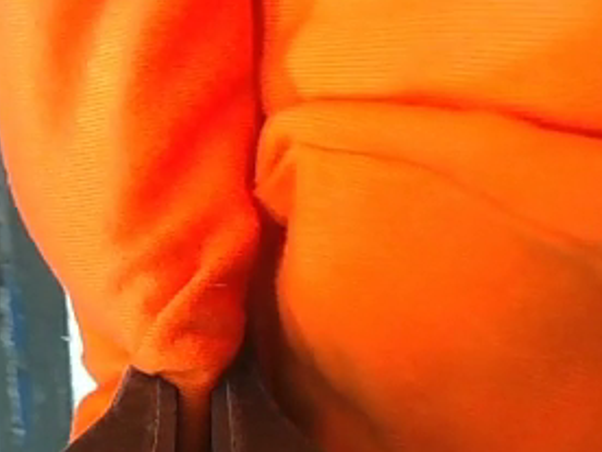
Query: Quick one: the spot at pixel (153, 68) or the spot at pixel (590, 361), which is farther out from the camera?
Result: The spot at pixel (153, 68), it's more distant.
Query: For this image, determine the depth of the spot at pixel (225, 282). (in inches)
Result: 4.7 inches from the camera.
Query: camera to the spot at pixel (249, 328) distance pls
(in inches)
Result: About 5.1 inches from the camera.
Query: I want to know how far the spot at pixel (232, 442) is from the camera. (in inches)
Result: Around 3.8 inches.
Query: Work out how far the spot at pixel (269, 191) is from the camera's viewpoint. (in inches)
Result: Its depth is about 4.8 inches.
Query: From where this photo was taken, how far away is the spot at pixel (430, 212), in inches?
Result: Estimated at 3.8 inches.
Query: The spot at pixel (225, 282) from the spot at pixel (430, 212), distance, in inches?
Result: Looks like 1.4 inches.
